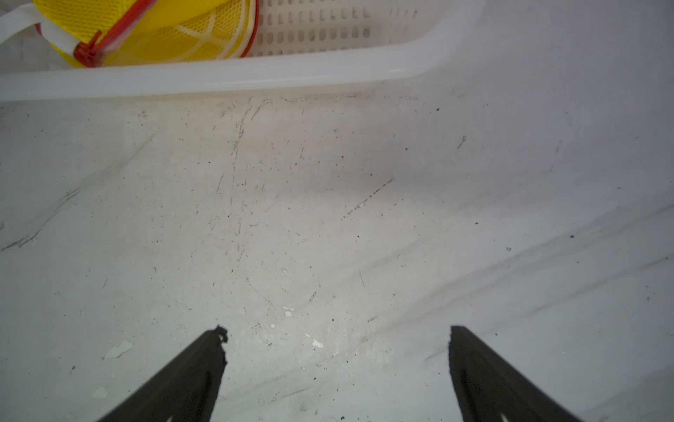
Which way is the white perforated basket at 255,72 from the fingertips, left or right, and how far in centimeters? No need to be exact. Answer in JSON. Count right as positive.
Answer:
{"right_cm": -4}
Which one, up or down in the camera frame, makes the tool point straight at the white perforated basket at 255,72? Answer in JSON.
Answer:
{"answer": "up"}
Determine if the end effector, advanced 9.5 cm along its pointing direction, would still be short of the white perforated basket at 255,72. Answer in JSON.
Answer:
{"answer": false}
